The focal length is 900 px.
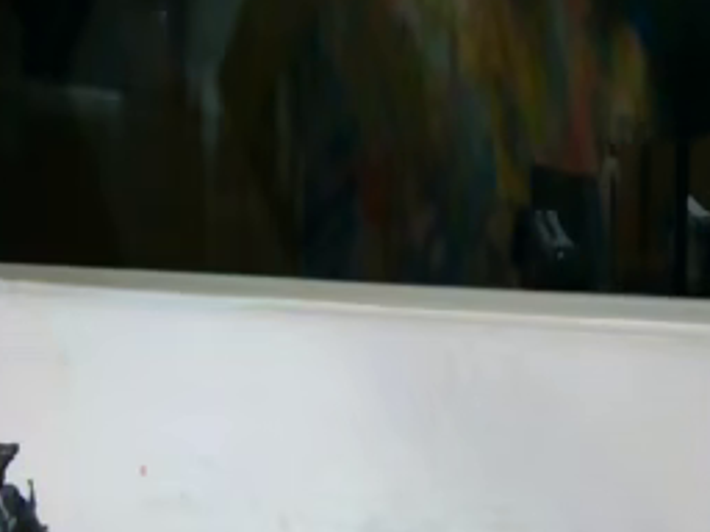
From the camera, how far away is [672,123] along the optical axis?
0.795 metres

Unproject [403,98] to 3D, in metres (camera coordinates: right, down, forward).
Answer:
(0.052, -0.172, 0.919)

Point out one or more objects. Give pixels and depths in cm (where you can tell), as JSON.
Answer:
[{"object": "white wall", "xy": [520, 494], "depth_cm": 81.2}, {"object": "dark window", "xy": [658, 23]}]

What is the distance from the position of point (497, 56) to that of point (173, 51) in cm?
38.7

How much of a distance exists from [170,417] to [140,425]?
0.138ft

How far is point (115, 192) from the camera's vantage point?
1.098 meters

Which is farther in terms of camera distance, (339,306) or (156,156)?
(156,156)

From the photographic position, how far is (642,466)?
0.756m

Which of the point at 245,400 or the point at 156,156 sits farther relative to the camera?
the point at 156,156

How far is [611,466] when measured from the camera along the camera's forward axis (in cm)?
76.8

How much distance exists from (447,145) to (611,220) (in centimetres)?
18.2

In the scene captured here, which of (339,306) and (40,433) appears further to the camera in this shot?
(40,433)

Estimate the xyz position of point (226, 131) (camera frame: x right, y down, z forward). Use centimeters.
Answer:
(-13.8, -14.9, 102.1)

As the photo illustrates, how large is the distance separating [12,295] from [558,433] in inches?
25.60

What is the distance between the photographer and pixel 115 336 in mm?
1020

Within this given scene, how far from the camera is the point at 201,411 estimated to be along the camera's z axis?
97.3 centimetres

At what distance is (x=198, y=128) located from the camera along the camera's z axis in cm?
103.8

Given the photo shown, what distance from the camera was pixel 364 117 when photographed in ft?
3.086
